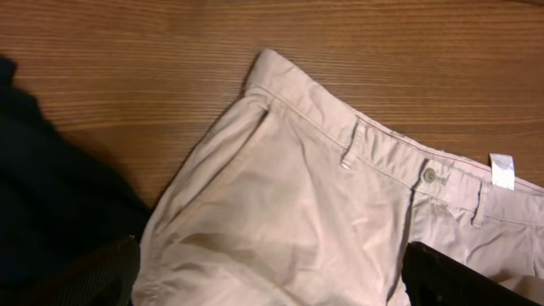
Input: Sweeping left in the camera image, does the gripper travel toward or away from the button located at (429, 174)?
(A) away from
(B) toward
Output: A
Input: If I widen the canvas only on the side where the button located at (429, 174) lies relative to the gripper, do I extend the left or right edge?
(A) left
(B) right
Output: B
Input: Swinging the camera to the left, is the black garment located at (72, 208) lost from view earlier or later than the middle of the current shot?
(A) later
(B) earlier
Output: A
